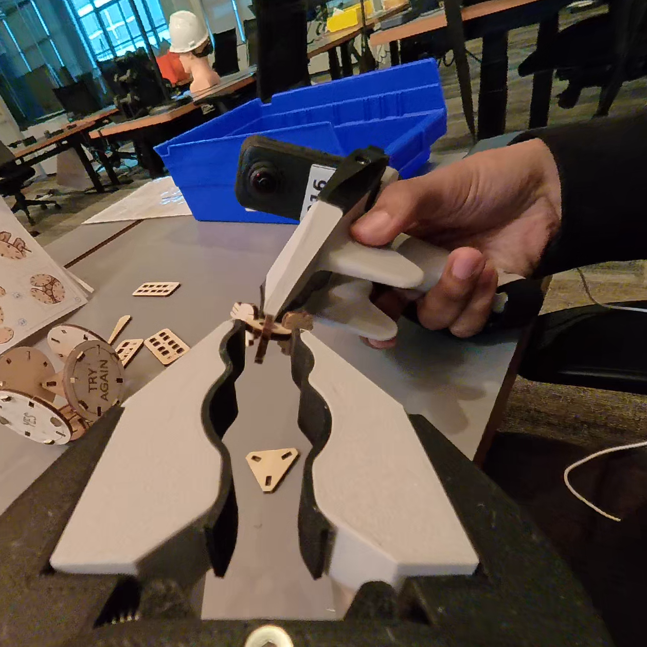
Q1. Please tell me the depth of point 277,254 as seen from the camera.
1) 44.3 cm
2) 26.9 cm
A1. 1

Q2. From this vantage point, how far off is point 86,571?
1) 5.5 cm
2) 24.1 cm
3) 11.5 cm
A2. 1

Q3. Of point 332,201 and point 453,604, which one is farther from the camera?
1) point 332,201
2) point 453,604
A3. 1

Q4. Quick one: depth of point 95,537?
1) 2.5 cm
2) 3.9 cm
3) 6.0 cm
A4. 3

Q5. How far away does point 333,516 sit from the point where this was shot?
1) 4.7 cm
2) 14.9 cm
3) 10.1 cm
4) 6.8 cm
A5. 4

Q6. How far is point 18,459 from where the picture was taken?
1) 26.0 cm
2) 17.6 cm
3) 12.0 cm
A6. 1

